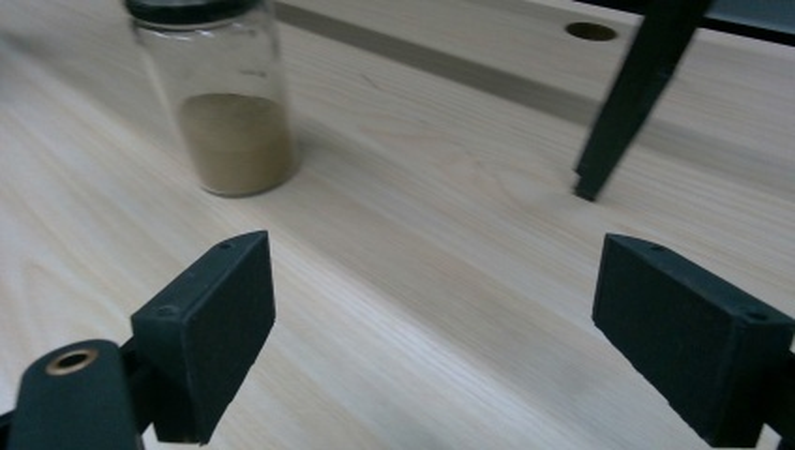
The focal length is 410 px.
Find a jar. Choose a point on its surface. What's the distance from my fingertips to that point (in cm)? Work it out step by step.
Where the fingertips would meet: at (429, 248), depth ≈ 11.2 cm
Jar: at (209, 40), depth ≈ 9.8 cm
Forward = object depth − fingertip depth = 9.8 − 11.2 = -1.4 cm
Right of the fingertips ≈ -5.4 cm
Down from the fingertips ≈ -5.1 cm
Total distance = √(forward² + right² + down²) = √((-1.4)² + (-5.4)² + (-5.1)²) = 7.6 cm
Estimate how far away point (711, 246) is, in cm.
11.5
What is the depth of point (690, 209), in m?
0.126
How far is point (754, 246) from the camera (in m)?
0.115
